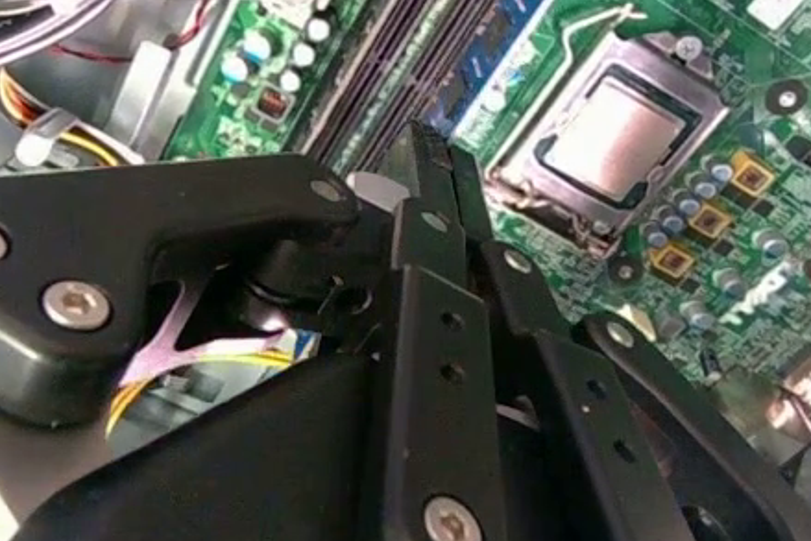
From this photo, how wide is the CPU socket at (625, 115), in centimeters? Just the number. 6.5
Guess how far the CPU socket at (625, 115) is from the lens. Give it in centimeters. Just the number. 21.8
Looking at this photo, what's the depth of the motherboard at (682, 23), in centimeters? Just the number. 20.9
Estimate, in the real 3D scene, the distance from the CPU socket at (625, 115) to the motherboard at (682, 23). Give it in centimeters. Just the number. 3.0
